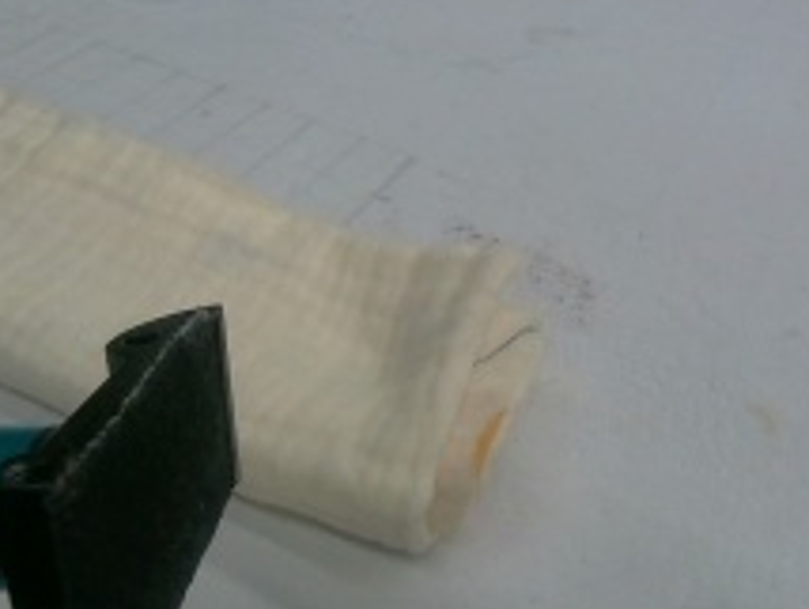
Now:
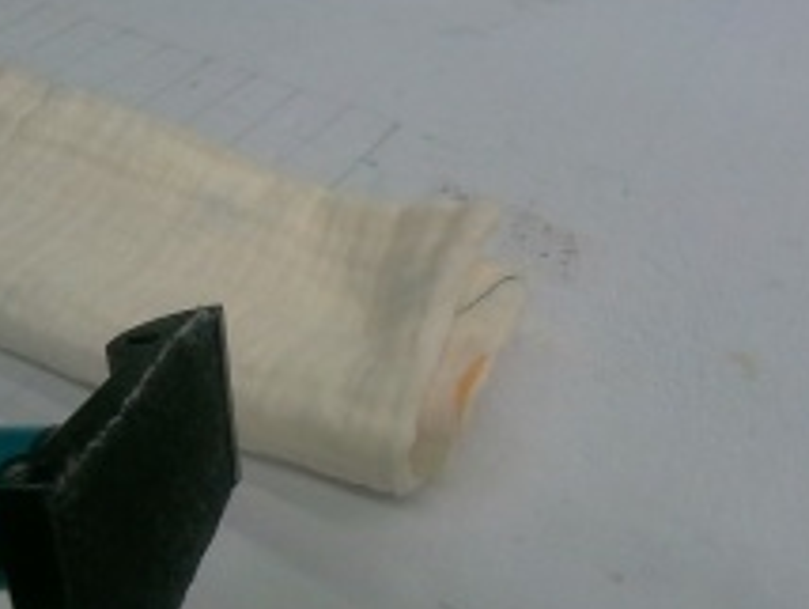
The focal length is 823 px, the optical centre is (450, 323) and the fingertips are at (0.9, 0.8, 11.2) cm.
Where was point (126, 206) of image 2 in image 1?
[138, 242]
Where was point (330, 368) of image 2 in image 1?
[345, 420]
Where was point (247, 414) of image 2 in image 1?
[258, 461]
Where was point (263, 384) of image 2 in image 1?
[277, 435]
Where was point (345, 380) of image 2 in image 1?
[361, 432]
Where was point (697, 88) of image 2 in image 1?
[712, 129]
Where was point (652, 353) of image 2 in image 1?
[669, 405]
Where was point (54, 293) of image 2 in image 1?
[64, 332]
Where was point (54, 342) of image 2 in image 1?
[63, 384]
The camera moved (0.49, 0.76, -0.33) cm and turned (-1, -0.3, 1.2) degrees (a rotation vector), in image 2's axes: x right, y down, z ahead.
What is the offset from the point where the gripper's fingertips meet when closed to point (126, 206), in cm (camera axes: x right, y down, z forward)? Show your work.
In image 1: (138, 242)
Lens distortion: small
With the camera's turn undone = (138, 242) rotated by (1, 0.3, -1.2) degrees = (141, 234)
Disparity in y = 234 - 206 = 28 px
Pixels from centre = 234 - 323 = -89 px
Depth = (focal length * move down - pixels from centre * move ahead) / disparity = (823 * 0.76 - (-89) * (-0.33)) / 28 = (625.48 - 29.37) / 28 = 596.11 / 28 = 21.3 cm
Right of the camera = (x - centre x) * depth / focal length = (126 - 450) * 21.3 / 823 = -8.4 cm
Down from the camera = (y - centre y) * depth / focal length = (206 - 323) * 21.3 / 823 = -3.0 cm
From the fingertips = (right, down, depth) - fingertips = (-8.4, -3.0, 21.3) - (0.9, 0.8, 11.2) = (-9.3, -3.8, 10.1) cm
Would closing now pinch that exact spot? no
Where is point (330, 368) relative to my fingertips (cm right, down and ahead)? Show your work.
In image 1: (345, 420)
Lens distortion: small
With the camera's turn undone = (345, 420) rotated by (1, 0.3, -1.2) degrees = (351, 408)
Disparity in y = 408 - 368 = 40 px
Pixels from centre = 408 - 323 = 85 px
Depth = (focal length * move down - pixels from centre * move ahead) / disparity = (823 * 0.76 - 85 * (-0.33)) / 40 = (625.48 - (-28.05)) / 40 = 653.53 / 40 = 16.3 cm
Right of the camera = (x - centre x) * depth / focal length = (330 - 450) * 16.3 / 823 = -2.4 cm
Down from the camera = (y - centre y) * depth / focal length = (368 - 323) * 16.3 / 823 = 0.9 cm
From the fingertips = (right, down, depth) - fingertips = (-2.4, 0.9, 16.3) - (0.9, 0.8, 11.2) = (-3.3, 0.1, 5.1) cm
Would closing now pinch that exact spot? no
